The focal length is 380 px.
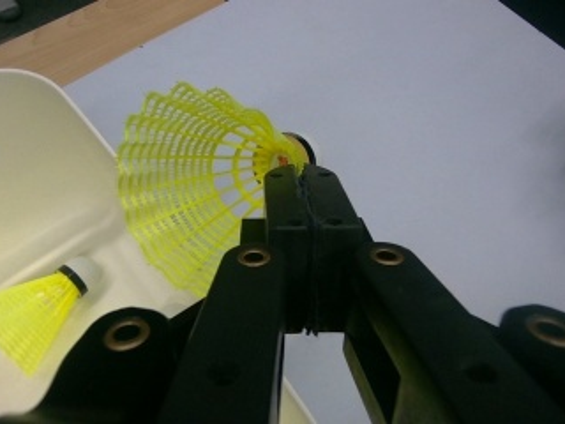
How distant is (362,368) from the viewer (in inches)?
3.06

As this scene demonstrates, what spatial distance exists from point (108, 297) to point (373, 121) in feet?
0.964

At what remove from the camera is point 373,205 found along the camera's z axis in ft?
1.167

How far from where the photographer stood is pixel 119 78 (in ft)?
1.193

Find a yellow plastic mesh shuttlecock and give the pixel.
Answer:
(196,189)

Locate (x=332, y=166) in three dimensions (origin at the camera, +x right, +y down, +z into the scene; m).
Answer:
(0.047, -0.043, 0.365)

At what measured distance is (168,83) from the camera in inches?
14.58

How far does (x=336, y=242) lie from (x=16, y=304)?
0.820 ft

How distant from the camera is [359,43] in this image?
0.429 meters

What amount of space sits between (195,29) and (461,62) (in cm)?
30.0

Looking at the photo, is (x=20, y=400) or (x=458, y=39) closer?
(x=20, y=400)

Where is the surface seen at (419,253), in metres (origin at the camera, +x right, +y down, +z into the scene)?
(0.122, 0.037, 0.345)

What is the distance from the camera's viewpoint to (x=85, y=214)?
303mm

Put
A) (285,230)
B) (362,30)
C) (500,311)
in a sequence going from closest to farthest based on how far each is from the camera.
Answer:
(285,230), (500,311), (362,30)

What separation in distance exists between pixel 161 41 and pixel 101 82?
0.076m

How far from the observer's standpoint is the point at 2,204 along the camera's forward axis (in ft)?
0.826

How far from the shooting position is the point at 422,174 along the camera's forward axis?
1.238 feet

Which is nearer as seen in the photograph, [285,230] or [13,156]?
[285,230]
